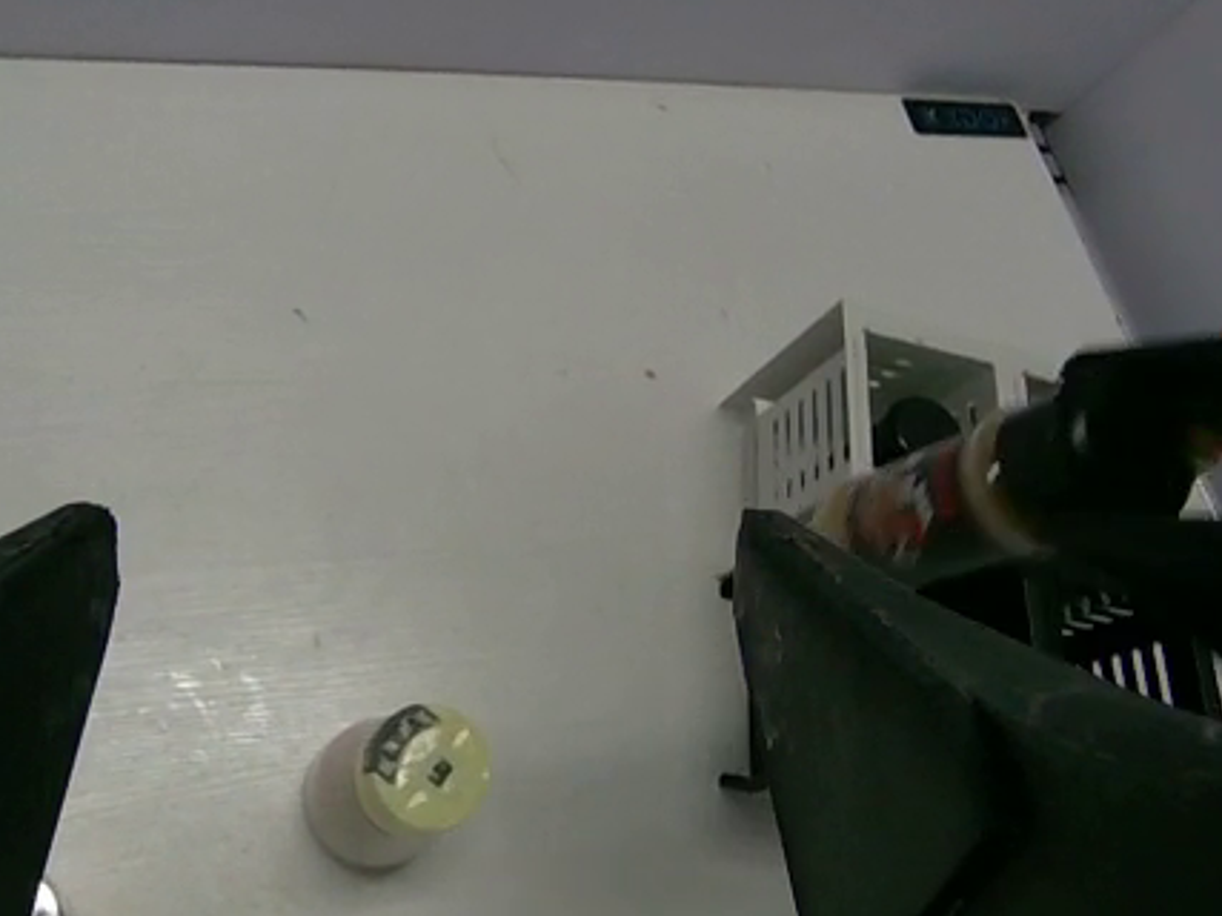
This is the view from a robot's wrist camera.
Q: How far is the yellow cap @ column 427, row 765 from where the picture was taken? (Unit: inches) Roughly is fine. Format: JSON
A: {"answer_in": 17}
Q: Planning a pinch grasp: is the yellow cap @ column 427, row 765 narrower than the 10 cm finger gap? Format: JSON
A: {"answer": true}
